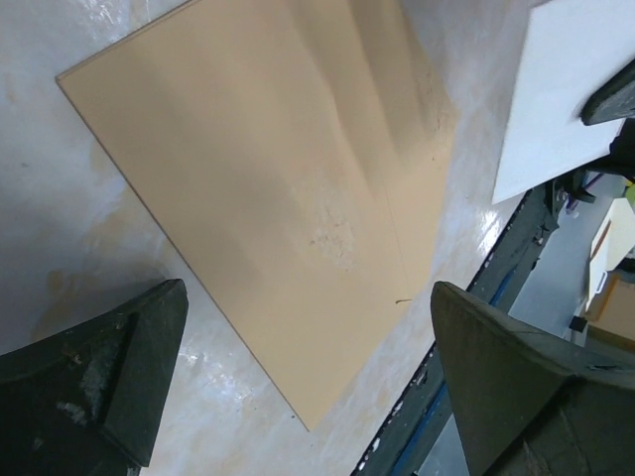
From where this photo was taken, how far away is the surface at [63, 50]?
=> 105 millimeters
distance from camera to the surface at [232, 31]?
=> 138 millimeters
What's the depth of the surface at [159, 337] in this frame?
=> 124 millimeters
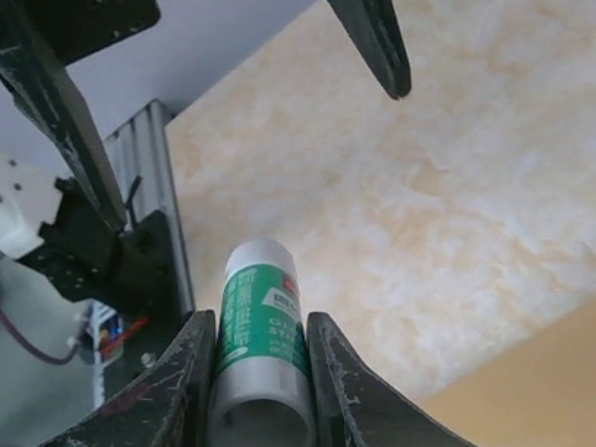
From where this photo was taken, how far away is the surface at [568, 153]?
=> 443 millimeters
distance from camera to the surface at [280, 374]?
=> 102 millimeters
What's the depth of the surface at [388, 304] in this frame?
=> 468 millimeters
